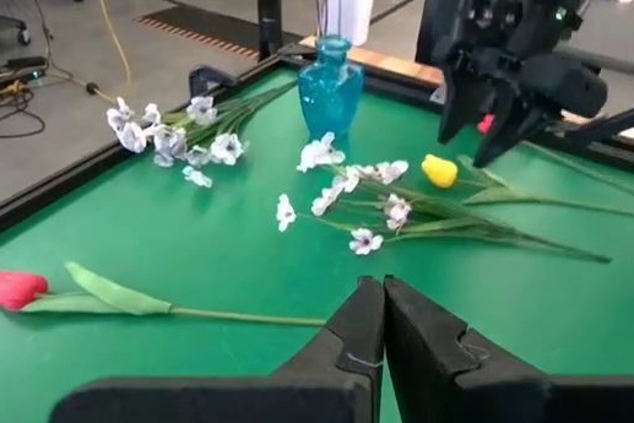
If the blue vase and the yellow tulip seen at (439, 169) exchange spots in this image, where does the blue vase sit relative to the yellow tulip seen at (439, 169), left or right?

Right.

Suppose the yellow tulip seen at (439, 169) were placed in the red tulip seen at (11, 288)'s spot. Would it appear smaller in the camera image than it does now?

No.

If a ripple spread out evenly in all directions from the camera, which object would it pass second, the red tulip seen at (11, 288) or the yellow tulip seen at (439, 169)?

The yellow tulip.

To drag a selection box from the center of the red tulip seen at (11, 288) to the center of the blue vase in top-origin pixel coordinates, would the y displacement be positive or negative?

Negative.

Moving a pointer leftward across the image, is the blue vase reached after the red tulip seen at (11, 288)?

No.

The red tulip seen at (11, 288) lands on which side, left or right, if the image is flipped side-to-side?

Right.

